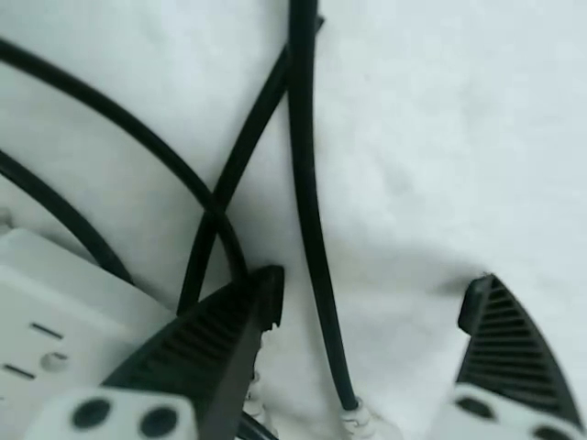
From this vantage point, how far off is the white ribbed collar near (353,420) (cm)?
It's 14.7 centimetres away.
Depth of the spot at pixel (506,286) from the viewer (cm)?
Maybe 11.7 centimetres.
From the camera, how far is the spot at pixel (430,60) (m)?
Somewhere near 0.085 metres.
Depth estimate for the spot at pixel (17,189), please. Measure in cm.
Roughly 10.4 centimetres.
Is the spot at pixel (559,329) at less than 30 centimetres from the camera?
yes
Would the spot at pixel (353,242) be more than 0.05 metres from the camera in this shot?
yes
